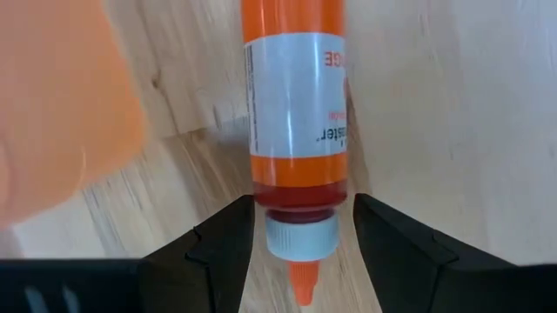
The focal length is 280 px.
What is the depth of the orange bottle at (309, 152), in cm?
9.7
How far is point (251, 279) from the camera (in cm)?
13.2
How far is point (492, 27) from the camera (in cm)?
10.6
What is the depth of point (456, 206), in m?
0.119
